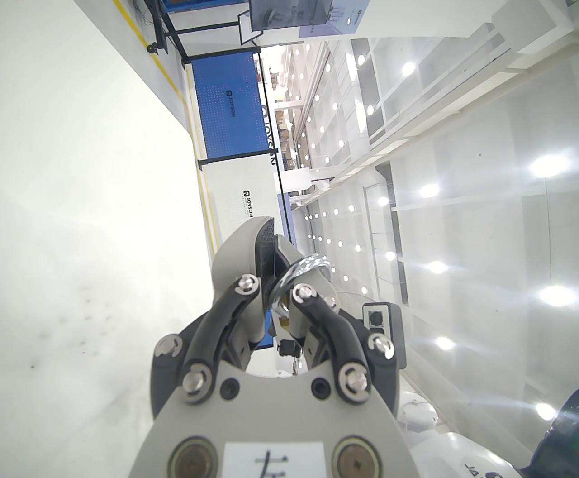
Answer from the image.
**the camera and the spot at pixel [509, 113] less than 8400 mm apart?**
yes

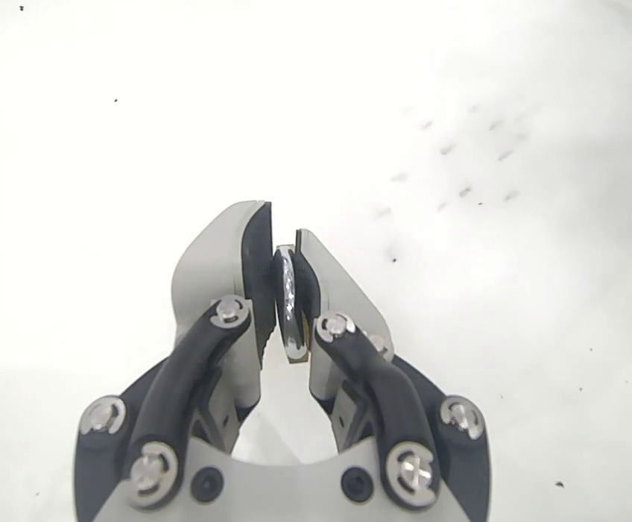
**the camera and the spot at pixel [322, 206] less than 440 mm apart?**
yes

